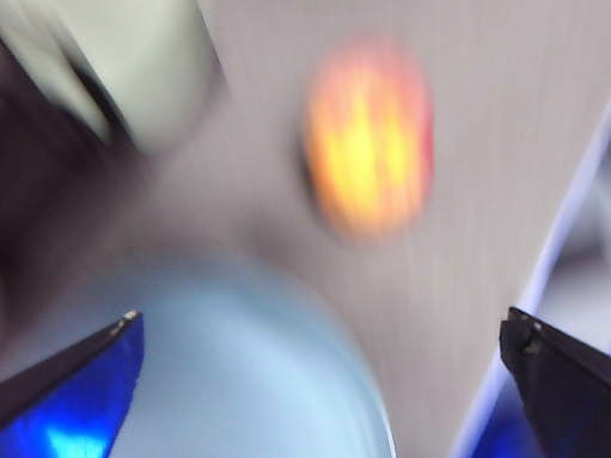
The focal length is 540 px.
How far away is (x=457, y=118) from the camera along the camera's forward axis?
0.374m

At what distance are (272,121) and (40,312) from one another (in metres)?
0.197

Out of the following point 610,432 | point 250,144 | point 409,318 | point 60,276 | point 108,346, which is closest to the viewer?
point 610,432

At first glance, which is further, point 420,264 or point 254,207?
point 254,207

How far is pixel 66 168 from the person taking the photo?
1.256 feet

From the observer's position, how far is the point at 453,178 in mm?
358

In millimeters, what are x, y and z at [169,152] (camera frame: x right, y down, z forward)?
(-97, -55, 389)

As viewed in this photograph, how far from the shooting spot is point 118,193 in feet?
1.238

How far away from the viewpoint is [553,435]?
0.090 meters

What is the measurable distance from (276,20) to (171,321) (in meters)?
0.249

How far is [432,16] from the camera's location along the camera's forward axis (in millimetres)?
416

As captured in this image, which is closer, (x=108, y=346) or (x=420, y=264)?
(x=108, y=346)

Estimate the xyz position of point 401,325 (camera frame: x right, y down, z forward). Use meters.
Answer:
(0.057, 0.058, 0.324)

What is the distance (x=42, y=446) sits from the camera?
7.8 centimetres

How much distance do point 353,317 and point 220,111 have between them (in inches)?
7.14

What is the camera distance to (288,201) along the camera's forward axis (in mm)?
373

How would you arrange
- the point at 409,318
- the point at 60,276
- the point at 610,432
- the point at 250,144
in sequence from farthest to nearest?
the point at 250,144 → the point at 60,276 → the point at 409,318 → the point at 610,432

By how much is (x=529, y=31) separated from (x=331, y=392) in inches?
11.70

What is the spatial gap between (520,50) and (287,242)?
222 mm

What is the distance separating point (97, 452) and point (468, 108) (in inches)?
13.52

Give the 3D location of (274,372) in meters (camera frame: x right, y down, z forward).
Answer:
(-0.018, 0.083, 0.317)

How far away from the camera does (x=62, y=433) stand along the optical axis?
0.274 feet

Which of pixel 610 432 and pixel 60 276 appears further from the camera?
pixel 60 276
